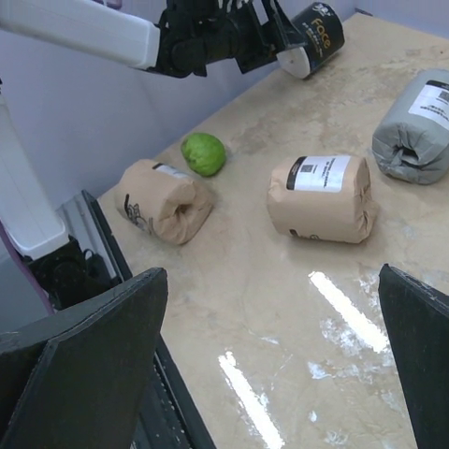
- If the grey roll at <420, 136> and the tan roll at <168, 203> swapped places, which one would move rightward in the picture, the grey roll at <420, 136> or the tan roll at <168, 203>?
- The tan roll.
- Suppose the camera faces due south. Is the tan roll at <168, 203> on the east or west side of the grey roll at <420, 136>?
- East.
